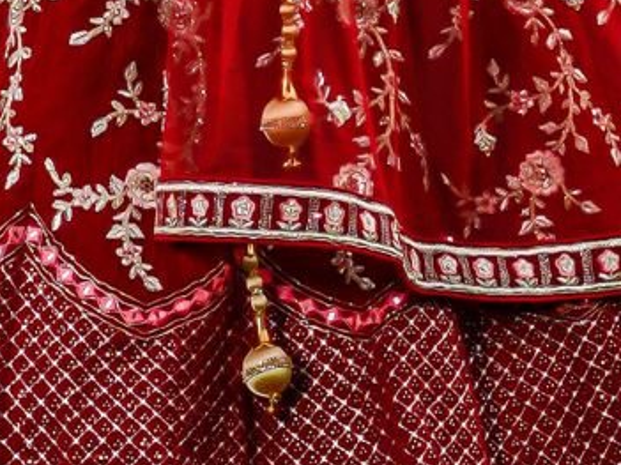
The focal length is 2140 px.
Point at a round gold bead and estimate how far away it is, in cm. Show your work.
Position in the image: (287, 124)
Edges: (282, 98), (294, 165)
Size in the image = sqrt((294 - 282)^2 + (165 - 98)^2) = 68 px
Actual size ≈ 4.9 cm
Distance from the camera = focal length * actual size / size in the image = 2140 * 4.9 / 68 = 154.2 cm
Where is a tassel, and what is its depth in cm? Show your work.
Position in the image: (266, 352)
Edges: (248, 244), (273, 412)
Size in the image = sqrt((273 - 248)^2 + (412 - 244)^2) = 170 px
Actual size ≈ 12.2 cm
Distance from the camera = focal length * actual size / size in the image = 2140 * 12.2 / 170 = 153.6 cm
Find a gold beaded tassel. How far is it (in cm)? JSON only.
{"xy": [289, 103], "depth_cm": 155.4}
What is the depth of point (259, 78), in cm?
158.5
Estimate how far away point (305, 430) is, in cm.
156.6
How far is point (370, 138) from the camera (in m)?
1.585
